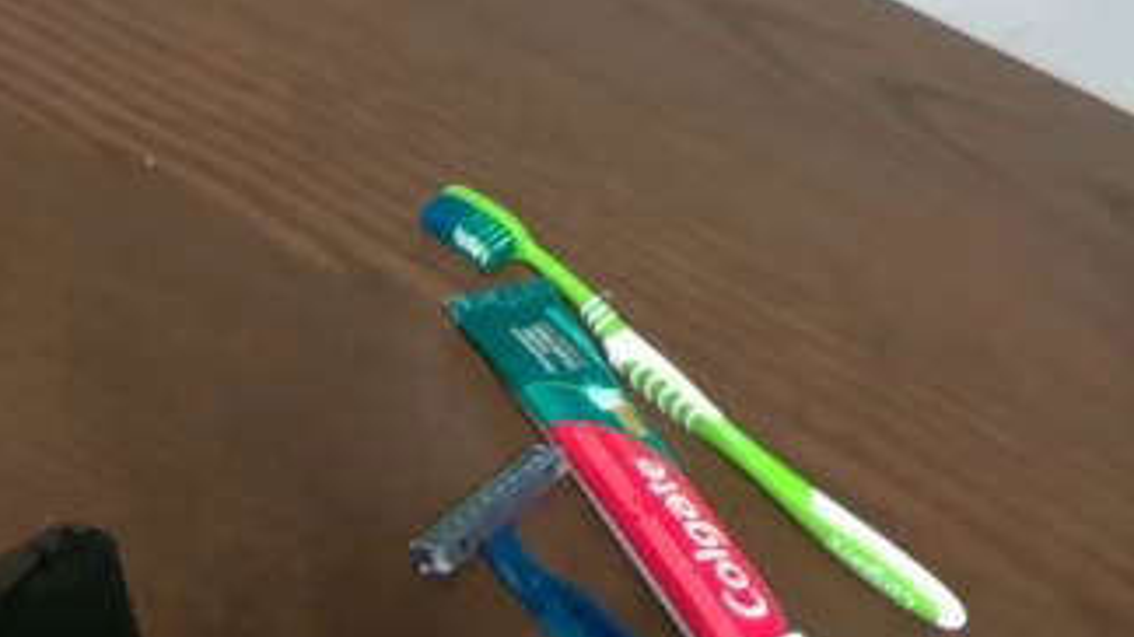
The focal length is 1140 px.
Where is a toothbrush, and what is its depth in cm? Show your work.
Location: (467, 215)
Opposite edges: (439, 197), (963, 618)
Apparent span = √((963 − 439)² + (618 − 197)²) = 672 px
Physical span ≈ 18.3 cm
Distance from the camera = focal length × physical span / apparent span = 1140 × 18.3 / 672 = 31.0 cm
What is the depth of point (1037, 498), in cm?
34.7
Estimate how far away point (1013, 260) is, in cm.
44.7
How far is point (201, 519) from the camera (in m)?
0.243
